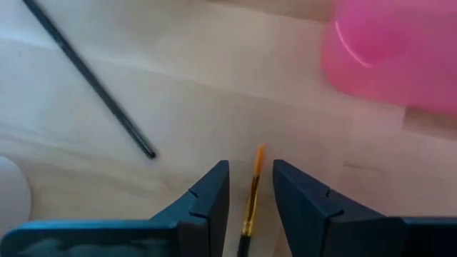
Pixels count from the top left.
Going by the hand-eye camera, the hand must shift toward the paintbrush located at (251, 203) down.
